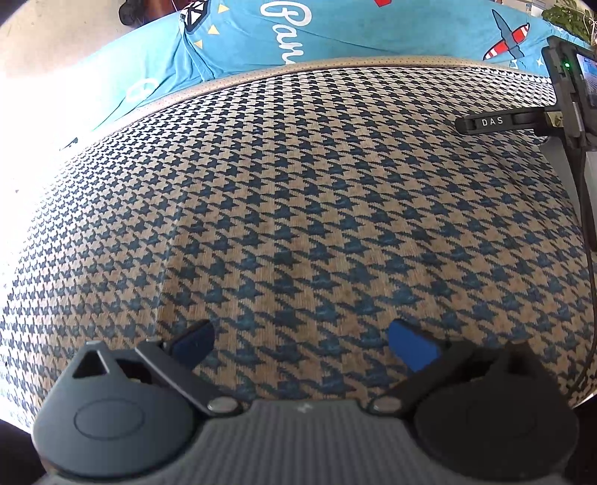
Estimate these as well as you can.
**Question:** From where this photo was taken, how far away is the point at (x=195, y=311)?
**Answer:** 6.4 inches

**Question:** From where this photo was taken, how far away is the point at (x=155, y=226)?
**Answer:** 8.1 inches

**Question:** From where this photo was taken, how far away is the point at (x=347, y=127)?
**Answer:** 9.7 inches

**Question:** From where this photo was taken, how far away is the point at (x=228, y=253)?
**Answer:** 7.2 inches

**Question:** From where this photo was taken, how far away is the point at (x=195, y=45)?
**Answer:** 11.0 inches

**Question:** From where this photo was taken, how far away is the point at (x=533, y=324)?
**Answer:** 5.0 inches

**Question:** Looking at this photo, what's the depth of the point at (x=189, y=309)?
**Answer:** 6.4 inches

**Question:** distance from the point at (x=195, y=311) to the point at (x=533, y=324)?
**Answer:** 8.5 inches

